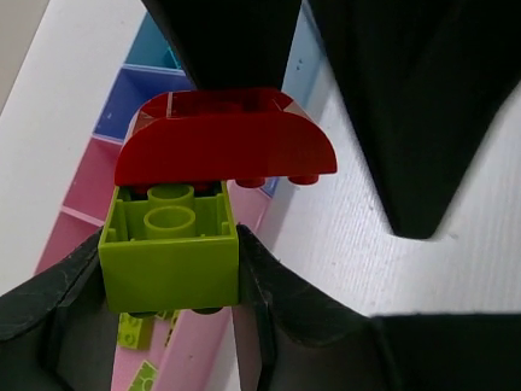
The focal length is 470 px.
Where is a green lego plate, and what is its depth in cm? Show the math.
Position in the image: (170, 239)
Edges: (99, 251), (237, 243)
Size in the image = √((237 - 99)² + (251 - 243)²) = 138 px
Real size ≈ 3.3 cm
Depth = focal length · real size / size in the image = 470 · 3.3 / 138 = 11.2 cm
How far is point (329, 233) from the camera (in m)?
0.378
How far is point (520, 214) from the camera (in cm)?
31.8
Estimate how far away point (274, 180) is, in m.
0.414
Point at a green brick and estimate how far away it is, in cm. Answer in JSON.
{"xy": [135, 332], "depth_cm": 41.2}
